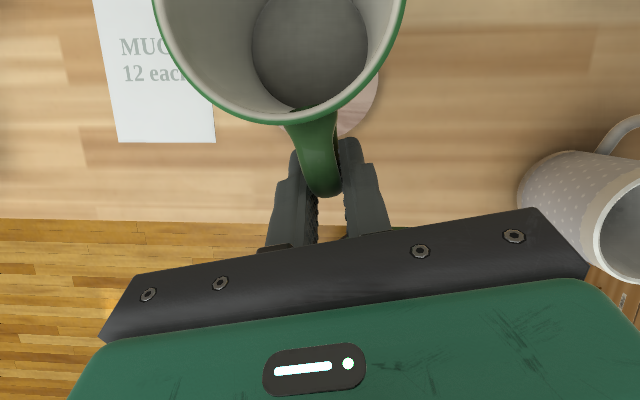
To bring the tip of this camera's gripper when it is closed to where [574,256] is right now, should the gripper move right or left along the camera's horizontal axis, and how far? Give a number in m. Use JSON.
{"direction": "right", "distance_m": 0.047}

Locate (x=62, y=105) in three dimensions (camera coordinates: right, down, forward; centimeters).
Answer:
(-25.3, -9.3, 29.7)

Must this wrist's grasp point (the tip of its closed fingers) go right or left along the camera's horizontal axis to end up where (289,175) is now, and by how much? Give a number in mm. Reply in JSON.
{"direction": "left", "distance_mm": 18}

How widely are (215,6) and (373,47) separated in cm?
7.0

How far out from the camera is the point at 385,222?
3.91 inches

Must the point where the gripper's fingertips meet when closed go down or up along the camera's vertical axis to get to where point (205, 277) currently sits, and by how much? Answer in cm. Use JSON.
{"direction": "down", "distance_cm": 4.3}

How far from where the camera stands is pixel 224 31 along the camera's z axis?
0.14 m

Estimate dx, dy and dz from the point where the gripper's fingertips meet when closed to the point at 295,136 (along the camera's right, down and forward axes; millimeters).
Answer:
(-13, -2, -49)

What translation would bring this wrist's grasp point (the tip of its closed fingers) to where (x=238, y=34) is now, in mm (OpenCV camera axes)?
(-47, -64, -6)

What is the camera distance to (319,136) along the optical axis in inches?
4.41

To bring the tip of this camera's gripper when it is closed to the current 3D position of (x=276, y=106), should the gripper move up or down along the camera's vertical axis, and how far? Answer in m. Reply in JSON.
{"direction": "up", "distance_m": 0.025}

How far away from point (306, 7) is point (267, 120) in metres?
0.11

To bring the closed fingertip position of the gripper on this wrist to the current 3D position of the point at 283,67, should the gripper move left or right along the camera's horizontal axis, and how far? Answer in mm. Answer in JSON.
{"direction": "left", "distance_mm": 26}

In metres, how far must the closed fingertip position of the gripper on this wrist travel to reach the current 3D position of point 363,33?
0.07

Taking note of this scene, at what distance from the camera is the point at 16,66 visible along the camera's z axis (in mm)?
290

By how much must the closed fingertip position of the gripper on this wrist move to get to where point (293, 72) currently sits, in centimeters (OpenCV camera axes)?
(-2.0, -5.4, 1.7)

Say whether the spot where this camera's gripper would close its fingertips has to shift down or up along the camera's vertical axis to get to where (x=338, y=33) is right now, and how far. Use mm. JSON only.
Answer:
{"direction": "up", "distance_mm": 73}

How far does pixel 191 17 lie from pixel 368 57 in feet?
0.29

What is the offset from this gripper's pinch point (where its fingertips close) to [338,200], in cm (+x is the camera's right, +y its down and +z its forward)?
(1.4, 2.3, 14.0)

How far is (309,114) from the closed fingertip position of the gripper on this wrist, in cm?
6.4
